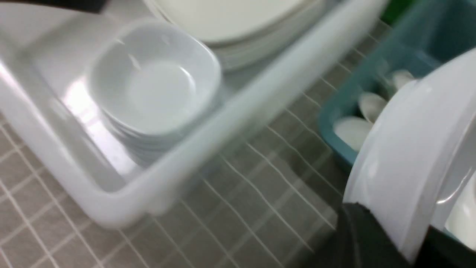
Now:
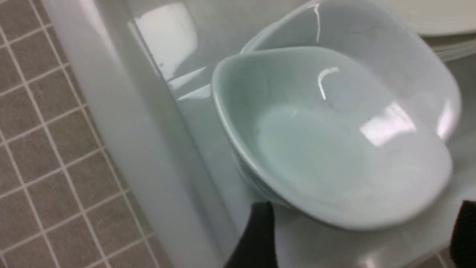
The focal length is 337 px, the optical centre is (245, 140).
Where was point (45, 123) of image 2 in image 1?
out of view
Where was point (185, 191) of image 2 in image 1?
[56, 136]
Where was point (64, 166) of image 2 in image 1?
out of view
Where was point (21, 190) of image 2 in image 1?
out of view
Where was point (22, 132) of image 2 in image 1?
out of view
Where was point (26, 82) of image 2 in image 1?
out of view
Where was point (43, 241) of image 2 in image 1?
out of view
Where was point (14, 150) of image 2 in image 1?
out of view
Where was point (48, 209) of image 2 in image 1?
out of view
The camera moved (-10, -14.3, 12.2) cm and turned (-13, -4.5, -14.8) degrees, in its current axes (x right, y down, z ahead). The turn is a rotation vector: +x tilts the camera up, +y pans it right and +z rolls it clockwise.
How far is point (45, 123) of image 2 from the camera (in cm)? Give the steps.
Same point in image 1: out of view, so can't triangulate
Depth: about 32.0 cm
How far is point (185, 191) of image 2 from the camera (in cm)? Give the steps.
Same point in image 1: (56, 136)
Lens distortion: small
With the camera's turn undone = (56, 136) rotated by (13, 4.5, 14.8) degrees = (99, 15)
Disparity in y = 15 - 191 = -176 px
Pixels from centre = 15 - 140 = -125 px
Depth = (focal length * move down - pixels from centre * move ahead) / disparity = (337 * (-14.3) - (-125) * 12.2) / (-176) = (-4819.1 - (-1525)) / (-176) = -3294.1 / (-176) = 18.7 cm
